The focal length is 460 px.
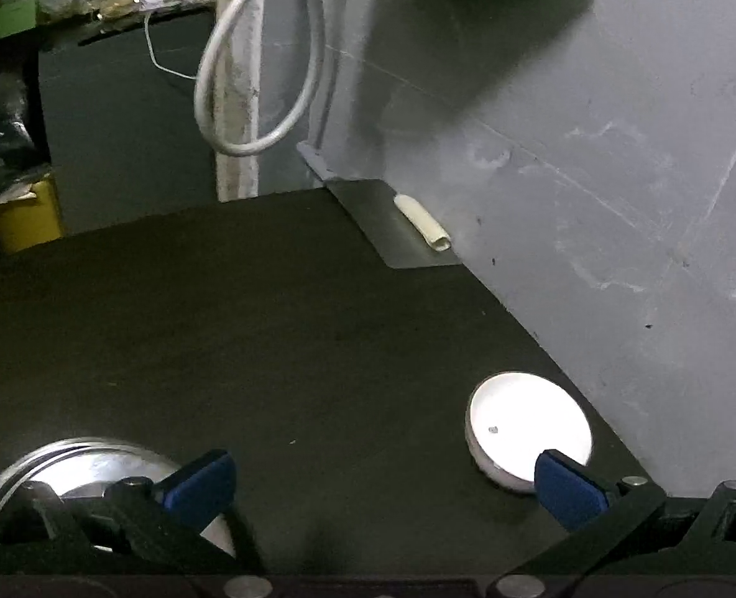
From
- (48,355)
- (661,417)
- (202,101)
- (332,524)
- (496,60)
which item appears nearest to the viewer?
(332,524)

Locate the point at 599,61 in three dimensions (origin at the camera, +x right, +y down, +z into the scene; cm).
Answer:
(15.9, -17.1, 26.7)

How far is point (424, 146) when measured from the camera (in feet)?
1.558

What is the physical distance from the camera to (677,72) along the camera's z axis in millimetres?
217

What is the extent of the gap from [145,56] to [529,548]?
3.548 feet

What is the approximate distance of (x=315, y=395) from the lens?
31.7 centimetres

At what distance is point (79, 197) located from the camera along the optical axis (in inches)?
37.88

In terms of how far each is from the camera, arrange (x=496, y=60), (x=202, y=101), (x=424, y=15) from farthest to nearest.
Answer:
(x=202, y=101), (x=424, y=15), (x=496, y=60)

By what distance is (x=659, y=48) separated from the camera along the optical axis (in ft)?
0.730

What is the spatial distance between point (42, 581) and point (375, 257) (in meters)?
0.416

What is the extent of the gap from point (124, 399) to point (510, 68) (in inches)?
15.54

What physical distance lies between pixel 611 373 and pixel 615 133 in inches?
7.06

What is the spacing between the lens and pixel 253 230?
0.466 meters

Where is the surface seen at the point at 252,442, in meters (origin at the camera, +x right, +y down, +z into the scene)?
(-0.075, 0.090, 0.282)

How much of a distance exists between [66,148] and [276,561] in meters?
1.042

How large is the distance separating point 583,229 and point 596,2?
17.5cm

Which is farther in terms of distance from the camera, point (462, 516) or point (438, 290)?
point (438, 290)

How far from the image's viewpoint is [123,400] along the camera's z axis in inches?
11.40

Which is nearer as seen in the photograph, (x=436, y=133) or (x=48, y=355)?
(x=48, y=355)

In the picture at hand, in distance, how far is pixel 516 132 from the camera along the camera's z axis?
14.08 inches

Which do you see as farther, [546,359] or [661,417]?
[546,359]

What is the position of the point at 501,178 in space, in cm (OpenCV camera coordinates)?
(11.6, -10.7, 38.8)

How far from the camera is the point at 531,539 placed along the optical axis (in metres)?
0.246
